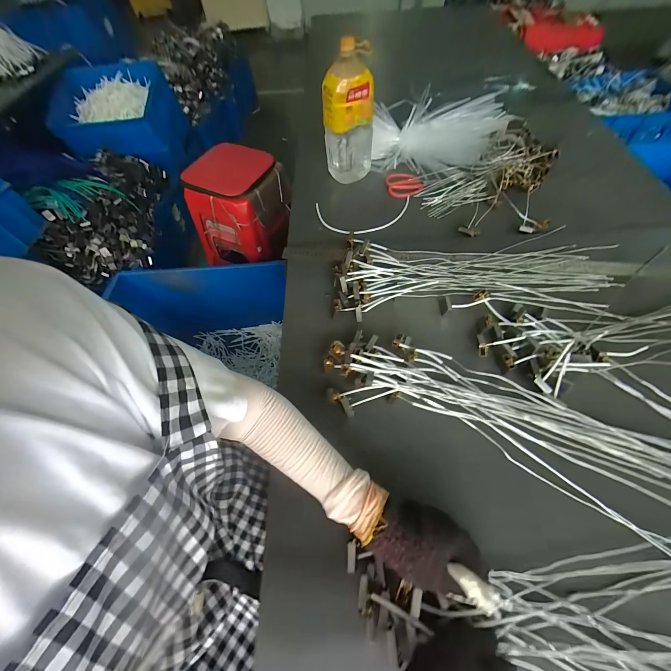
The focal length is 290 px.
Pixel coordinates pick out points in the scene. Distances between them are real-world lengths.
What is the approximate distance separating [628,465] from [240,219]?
3.713 feet

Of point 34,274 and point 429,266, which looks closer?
point 34,274

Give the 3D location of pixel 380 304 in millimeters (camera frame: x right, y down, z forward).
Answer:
(90, -62, 586)

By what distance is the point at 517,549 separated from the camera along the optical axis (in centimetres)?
37.3

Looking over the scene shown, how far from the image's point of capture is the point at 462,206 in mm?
788

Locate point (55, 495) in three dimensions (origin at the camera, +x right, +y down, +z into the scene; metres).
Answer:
(-0.155, 0.089, 0.163)

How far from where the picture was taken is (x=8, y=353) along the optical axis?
151 millimetres

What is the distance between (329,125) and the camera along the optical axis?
73.7 centimetres

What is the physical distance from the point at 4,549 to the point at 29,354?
0.309 ft

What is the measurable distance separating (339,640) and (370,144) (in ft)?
3.338

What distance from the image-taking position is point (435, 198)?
2.580 ft

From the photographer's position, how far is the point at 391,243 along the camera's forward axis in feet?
2.259

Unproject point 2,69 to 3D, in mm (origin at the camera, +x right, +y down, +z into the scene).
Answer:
(-1587, -1269, 1397)

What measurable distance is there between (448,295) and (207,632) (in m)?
0.654

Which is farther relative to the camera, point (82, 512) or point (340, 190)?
point (340, 190)

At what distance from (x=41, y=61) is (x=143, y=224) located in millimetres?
1160

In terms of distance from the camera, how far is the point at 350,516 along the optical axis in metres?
0.328

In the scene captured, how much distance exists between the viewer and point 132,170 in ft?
5.010

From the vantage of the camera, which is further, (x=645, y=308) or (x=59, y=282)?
(x=645, y=308)

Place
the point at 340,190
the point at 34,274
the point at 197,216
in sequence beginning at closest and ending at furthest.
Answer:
the point at 34,274, the point at 340,190, the point at 197,216

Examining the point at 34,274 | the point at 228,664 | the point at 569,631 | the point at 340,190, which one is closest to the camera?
the point at 34,274

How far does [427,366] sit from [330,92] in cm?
66.5

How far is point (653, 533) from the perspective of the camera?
0.391 m
